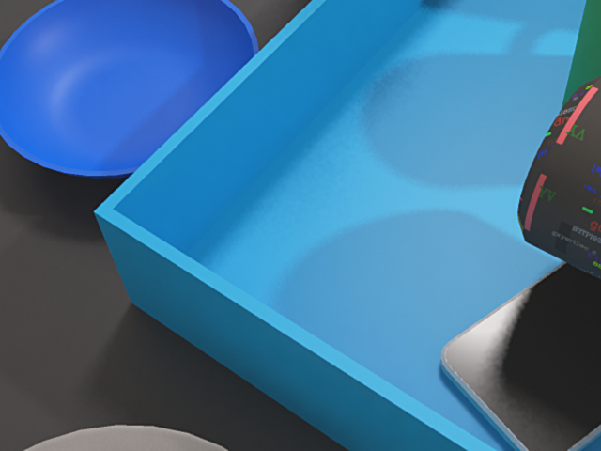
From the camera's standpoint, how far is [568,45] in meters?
0.536

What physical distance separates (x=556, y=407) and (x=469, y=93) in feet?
0.628

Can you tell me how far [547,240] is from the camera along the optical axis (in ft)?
1.248

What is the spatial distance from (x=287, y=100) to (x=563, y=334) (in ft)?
0.583

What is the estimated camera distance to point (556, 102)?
20.16 inches

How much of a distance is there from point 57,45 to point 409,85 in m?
0.206

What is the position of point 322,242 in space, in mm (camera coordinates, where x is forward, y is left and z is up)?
(469, -11, -9)

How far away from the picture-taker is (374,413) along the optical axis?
1.176 feet

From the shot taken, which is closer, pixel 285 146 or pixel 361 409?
pixel 361 409

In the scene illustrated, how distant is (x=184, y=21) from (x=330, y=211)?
0.522 feet

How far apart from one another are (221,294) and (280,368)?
0.043m

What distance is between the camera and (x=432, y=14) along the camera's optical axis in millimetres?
559

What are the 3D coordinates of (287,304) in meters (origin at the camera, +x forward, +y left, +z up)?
(0.450, 0.006, -0.038)

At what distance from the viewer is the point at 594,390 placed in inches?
15.96

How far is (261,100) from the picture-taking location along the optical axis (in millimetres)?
460

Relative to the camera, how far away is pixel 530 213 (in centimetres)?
37.6

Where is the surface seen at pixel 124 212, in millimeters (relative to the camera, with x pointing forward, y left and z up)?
(408, 77, 6)

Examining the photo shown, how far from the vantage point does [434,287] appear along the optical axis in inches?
17.70

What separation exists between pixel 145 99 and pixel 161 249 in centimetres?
17.3
